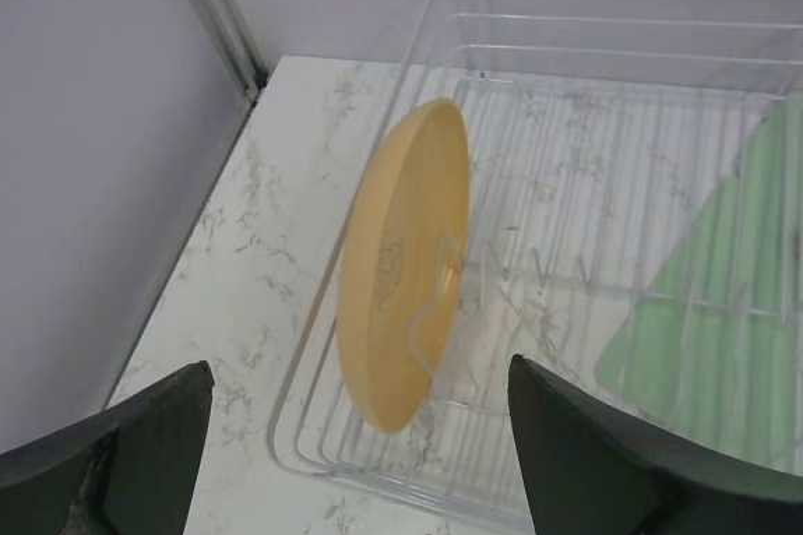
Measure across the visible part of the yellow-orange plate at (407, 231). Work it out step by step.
Real size ≈ 16.8 cm
Edges: (378, 429), (424, 106)
Apparent size = sqrt((424 - 378)^2 + (429 - 106)^2) = 326 px
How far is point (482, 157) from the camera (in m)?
0.487
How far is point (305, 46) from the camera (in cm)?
57.7
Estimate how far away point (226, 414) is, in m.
0.436
